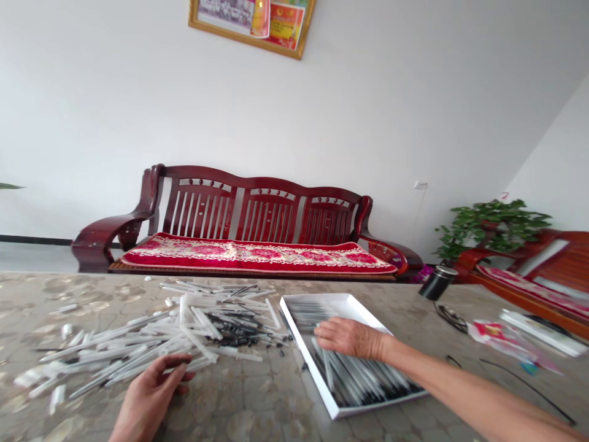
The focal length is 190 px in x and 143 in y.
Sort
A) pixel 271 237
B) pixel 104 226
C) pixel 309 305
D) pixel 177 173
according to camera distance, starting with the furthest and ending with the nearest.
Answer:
pixel 271 237 > pixel 177 173 > pixel 104 226 > pixel 309 305

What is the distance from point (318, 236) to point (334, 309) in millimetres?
1051

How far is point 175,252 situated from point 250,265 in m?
0.415

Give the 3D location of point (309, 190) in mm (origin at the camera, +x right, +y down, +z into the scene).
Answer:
(108, -315, 1537)

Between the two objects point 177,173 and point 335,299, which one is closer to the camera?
point 335,299

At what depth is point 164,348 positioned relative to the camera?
36.0cm

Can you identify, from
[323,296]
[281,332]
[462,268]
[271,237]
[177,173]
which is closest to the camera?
[281,332]

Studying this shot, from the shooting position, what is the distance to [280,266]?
1047 millimetres

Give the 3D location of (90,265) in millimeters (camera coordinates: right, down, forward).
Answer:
(-874, 256, 734)

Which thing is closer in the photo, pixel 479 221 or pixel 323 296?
pixel 323 296

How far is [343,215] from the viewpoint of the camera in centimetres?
169.6

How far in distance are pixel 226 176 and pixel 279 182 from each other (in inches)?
15.19

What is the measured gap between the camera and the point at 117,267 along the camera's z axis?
2.544 ft

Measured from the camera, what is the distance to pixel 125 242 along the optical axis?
0.917 metres

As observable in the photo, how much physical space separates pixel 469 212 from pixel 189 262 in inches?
99.84

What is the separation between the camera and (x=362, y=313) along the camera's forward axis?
60.2cm

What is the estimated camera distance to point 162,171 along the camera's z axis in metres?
1.153

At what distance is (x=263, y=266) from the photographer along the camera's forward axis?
3.299 ft

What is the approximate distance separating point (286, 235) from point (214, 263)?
0.701m

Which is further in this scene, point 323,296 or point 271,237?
point 271,237

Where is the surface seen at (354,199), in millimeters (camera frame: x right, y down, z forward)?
(506, -247, 1724)

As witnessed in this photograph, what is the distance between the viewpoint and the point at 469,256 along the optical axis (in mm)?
1922

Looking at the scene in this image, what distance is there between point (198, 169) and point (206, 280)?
101.8 centimetres
